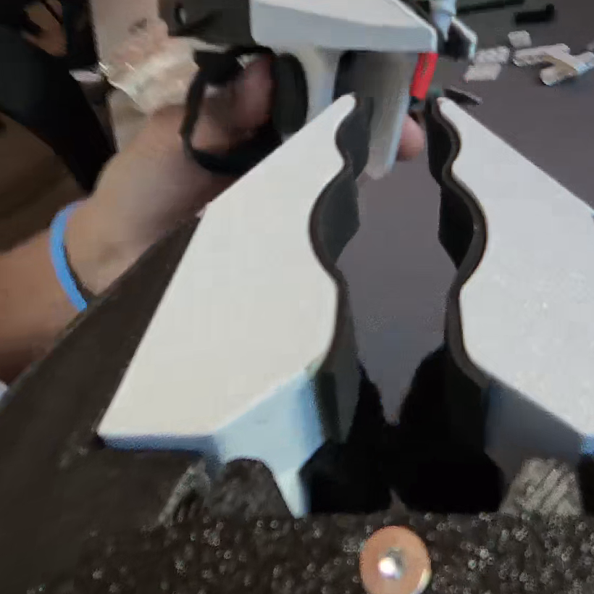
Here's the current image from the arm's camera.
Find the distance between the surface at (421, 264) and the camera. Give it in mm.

322 millimetres

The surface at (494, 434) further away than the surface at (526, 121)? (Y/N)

N

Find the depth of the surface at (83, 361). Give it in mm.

81 millimetres

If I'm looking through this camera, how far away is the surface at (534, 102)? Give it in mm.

352 millimetres

